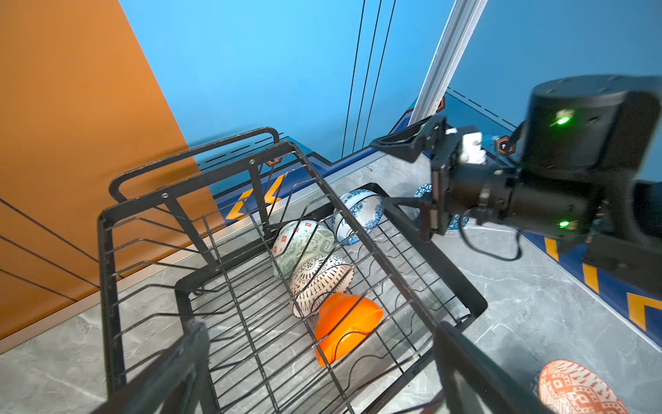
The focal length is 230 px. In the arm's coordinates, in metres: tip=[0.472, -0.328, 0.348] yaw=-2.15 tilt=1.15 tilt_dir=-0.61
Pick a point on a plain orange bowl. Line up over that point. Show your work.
Plain orange bowl: at (359, 324)
Spot straight below the gripper: (306, 387)
Error right in the picture ≈ 0.074 m
Error up in the picture ≈ 0.066 m
Picture right, in the arm's axes = (cos(yaw), sin(yaw)) = (cos(-2.15), sin(-2.15)) = (-0.547, -0.837)
Picture up, in the arm's axes = (-sin(yaw), cos(yaw)) = (0.837, -0.547)
Move = error right × picture right + error up × picture up = 0.074 × (-0.547, -0.837) + 0.066 × (0.837, -0.547) = (0.015, -0.098) m
Goal = tip + move = (0.472, -0.328) + (0.015, -0.098) = (0.487, -0.426) m
Length of the move = √(0.015² + (-0.098)²) = 0.099 m
Lined up to begin with (within 0.02 m)? 0.099 ≥ 0.02, so no
